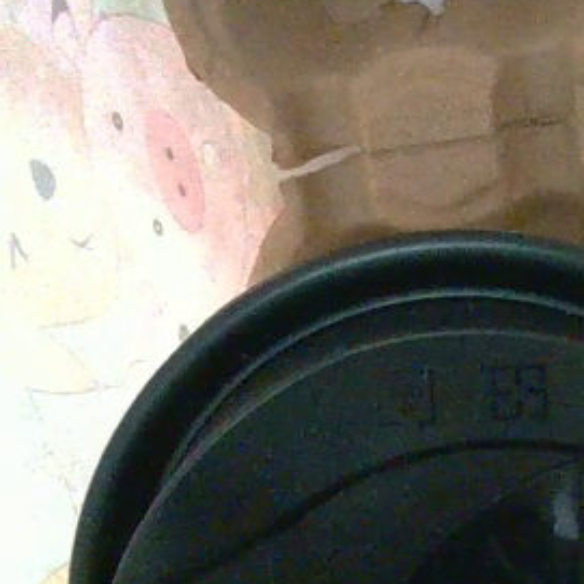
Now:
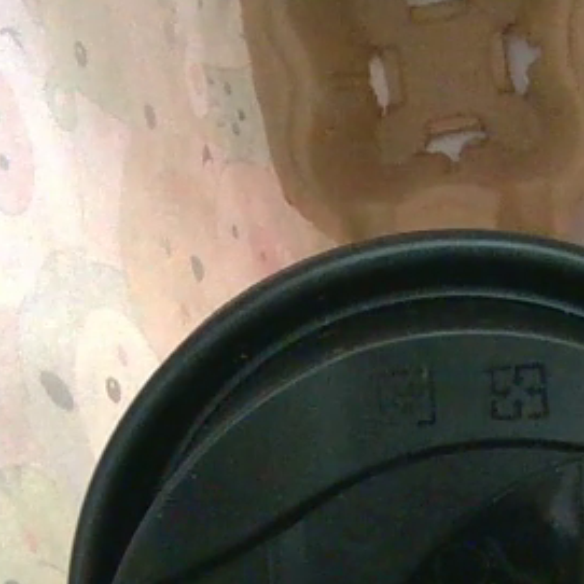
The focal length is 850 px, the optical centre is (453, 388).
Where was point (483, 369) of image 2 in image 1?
moved
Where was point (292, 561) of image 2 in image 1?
moved
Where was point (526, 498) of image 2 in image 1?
moved
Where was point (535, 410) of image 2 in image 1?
moved
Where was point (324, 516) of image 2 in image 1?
moved
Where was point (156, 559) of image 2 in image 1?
on the gripper
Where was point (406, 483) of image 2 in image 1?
moved
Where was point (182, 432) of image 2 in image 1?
on the gripper
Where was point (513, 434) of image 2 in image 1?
moved
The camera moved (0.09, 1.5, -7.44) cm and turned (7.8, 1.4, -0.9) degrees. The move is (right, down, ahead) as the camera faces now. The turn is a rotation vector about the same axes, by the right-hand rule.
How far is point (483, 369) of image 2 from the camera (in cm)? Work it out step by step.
In image 1: it moved, so can't triangulate
Depth ≈ 7.7 cm
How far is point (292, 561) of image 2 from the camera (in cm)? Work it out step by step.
In image 1: it moved, so can't triangulate
Depth ≈ 7.7 cm
